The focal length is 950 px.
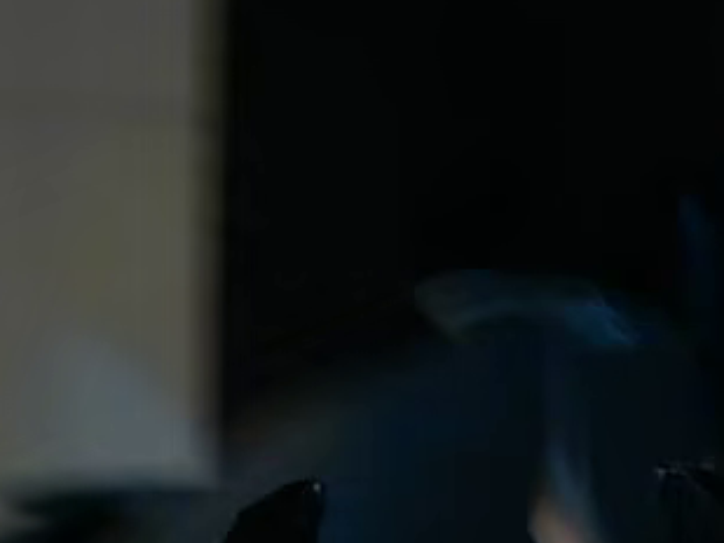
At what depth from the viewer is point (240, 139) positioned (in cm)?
82.2

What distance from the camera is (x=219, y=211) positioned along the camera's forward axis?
0.831 metres

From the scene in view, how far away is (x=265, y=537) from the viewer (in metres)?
0.094

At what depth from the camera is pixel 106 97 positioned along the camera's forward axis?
89.7 cm

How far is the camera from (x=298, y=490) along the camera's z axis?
10.4cm
